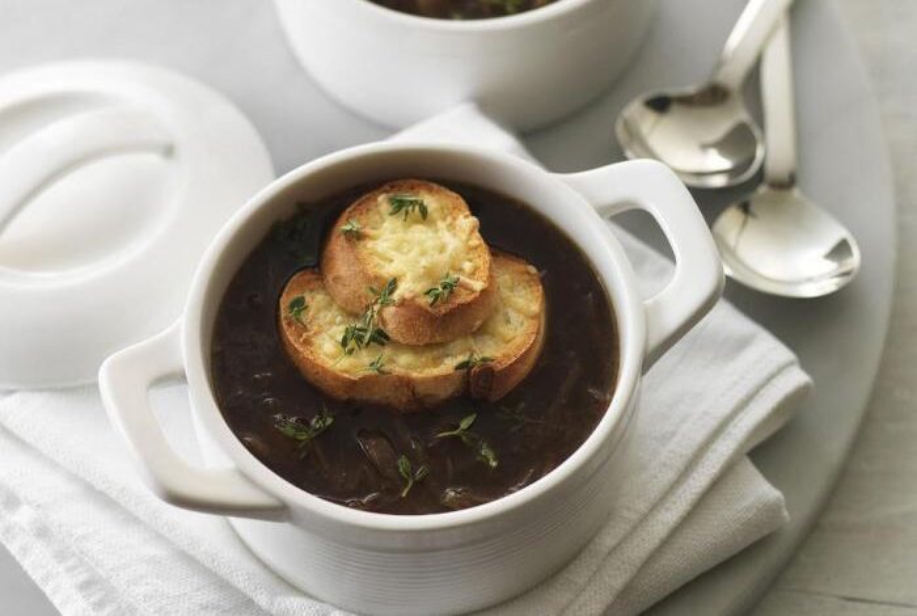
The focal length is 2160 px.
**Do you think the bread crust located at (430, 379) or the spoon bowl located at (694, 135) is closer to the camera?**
the bread crust

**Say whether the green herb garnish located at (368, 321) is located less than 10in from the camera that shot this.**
no

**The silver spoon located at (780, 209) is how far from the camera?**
~68.8cm

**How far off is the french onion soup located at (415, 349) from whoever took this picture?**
~57.3cm

